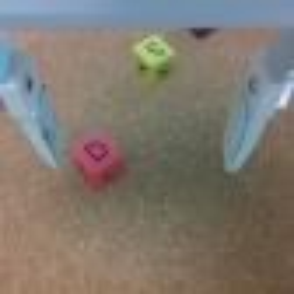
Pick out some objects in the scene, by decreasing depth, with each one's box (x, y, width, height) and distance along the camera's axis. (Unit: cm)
- yellow letter cube: [133, 35, 42, 53], 39.6 cm
- red letter cube: [70, 133, 52, 56], 33.0 cm

